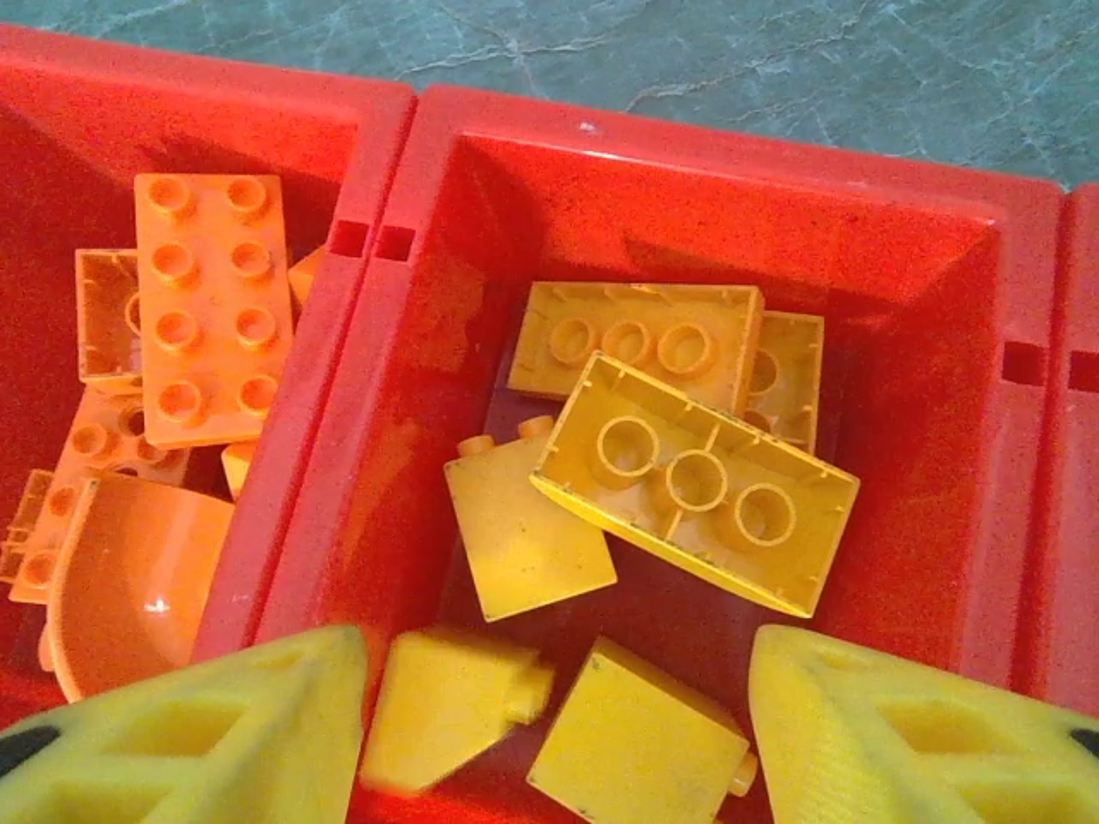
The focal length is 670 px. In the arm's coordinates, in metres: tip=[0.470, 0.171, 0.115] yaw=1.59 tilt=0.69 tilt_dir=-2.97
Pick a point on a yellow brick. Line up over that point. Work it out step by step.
Yellow brick: at (536, 557)
Where the gripper would land: (601, 613)
Gap right in the image ≈ -0.012 m
Gap up in the image ≈ 0.014 m
Image right, in the arm's axes = (cos(yaw), sin(yaw)) = (cos(1.59), sin(1.59)) = (-0.019, 1.000)
Image up, in the arm's axes = (-sin(yaw), cos(yaw)) = (-1.000, -0.019)
Move = gap right × image right + gap up × image up = -0.012 × (-0.019, 1.000) + 0.014 × (-1.000, -0.019) = (-0.014, -0.012) m
New position = tip + move = (0.470, 0.171) + (-0.014, -0.012) = (0.456, 0.159) m
Length of the move = √((-0.014)² + (-0.012)²) = 0.018 m
Lined up already (within 0.02 m)? 0.018 < 0.02, so yes
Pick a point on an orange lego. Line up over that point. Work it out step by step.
Orange lego: at (212, 236)
Where the gripper would land: (601, 613)
Gap right in the image ≈ -0.083 m
Gap up in the image ≈ 0.087 m
Image right, in the arm's axes = (cos(yaw), sin(yaw)) = (cos(1.59), sin(1.59)) = (-0.019, 1.000)
Image up, in the arm's axes = (-sin(yaw), cos(yaw)) = (-1.000, -0.019)
Move = gap right × image right + gap up × image up = -0.083 × (-0.019, 1.000) + 0.087 × (-1.000, -0.019) = (-0.085, -0.085) m
New position = tip + move = (0.470, 0.171) + (-0.085, -0.085) = (0.385, 0.086) m
Length of the move = √((-0.085)² + (-0.085)²) = 0.120 m
Lined up already (within 0.02 m)? 0.120 ≥ 0.02, so no
